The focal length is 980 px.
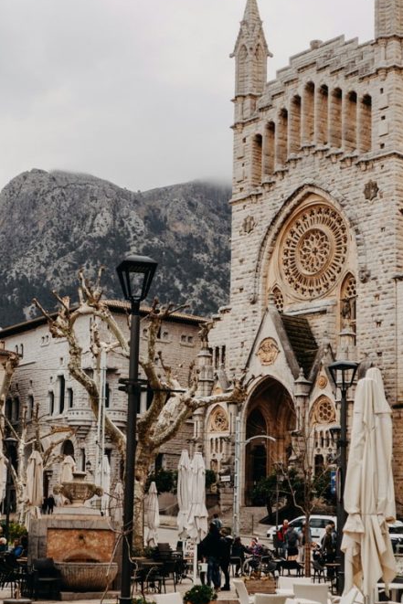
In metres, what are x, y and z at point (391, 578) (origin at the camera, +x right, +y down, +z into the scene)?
(1.95, 2.84, 9.98)

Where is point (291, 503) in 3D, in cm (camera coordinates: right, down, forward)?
(423, 953, 4592)

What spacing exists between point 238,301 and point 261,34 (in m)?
16.5

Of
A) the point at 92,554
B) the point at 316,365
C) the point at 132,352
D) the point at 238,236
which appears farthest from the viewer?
the point at 238,236

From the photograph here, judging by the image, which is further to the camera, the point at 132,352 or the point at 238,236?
the point at 238,236

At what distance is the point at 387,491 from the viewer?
10319 millimetres

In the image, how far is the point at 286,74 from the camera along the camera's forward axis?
2237 inches

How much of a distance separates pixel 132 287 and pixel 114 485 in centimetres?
2176

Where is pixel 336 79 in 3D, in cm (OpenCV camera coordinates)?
(723, -1193, 5299)

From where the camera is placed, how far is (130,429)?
35.4ft

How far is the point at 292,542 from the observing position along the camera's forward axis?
30619 millimetres

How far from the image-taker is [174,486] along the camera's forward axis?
2101 inches

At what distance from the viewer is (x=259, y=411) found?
2082 inches

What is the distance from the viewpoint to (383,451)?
10599mm

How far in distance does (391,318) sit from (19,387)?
31.4 meters

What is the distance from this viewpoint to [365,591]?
979cm

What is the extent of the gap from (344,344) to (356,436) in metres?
36.9

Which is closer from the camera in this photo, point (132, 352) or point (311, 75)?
point (132, 352)

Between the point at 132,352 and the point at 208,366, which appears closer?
the point at 132,352

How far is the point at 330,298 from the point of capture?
51.6 metres

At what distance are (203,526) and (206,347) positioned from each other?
3009cm

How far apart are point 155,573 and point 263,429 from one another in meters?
30.3

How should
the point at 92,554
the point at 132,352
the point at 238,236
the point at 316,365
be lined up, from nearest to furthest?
the point at 132,352 < the point at 92,554 < the point at 316,365 < the point at 238,236
